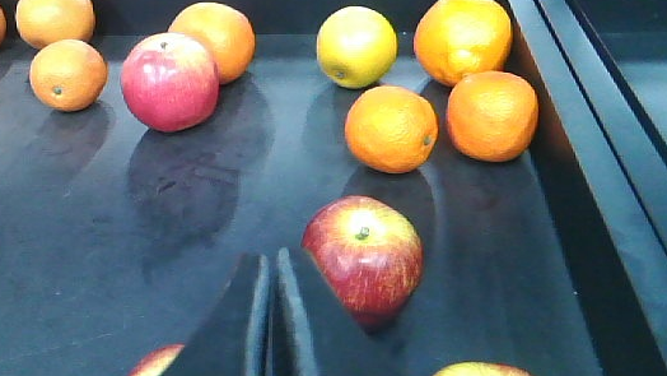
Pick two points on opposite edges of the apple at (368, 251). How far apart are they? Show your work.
Physical span ≈ 7.2 cm
Endpoints: (335, 201), (403, 304)
Span in the image = √((403 - 335)² + (304 - 201)²) = 123 px
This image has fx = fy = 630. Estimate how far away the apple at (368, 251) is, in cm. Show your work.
Distance from the camera = focal length × physical span / span in the image = 630 × 7.2 / 123 = 36.9 cm
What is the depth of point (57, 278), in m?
0.466
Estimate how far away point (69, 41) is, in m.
0.670
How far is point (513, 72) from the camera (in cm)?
61.0
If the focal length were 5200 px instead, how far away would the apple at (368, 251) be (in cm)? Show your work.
Distance from the camera = focal length × physical span / span in the image = 5200 × 7.2 / 123 = 304.4 cm
